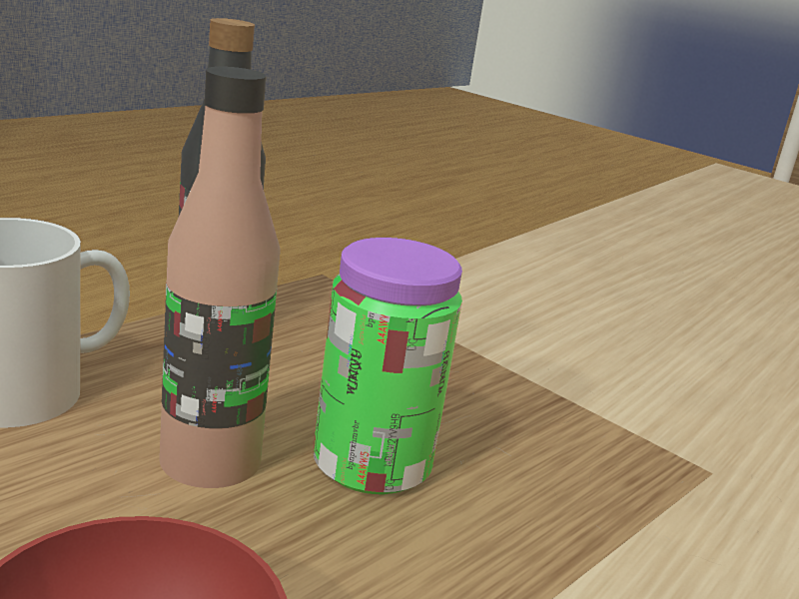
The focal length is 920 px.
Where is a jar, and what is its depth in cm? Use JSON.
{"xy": [387, 363], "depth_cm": 50.1}
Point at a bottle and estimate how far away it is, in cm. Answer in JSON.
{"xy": [221, 297], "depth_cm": 47.8}
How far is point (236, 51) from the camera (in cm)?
62.1
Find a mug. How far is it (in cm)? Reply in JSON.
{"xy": [46, 318], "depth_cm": 53.9}
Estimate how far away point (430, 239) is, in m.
2.97
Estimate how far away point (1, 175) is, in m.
2.97
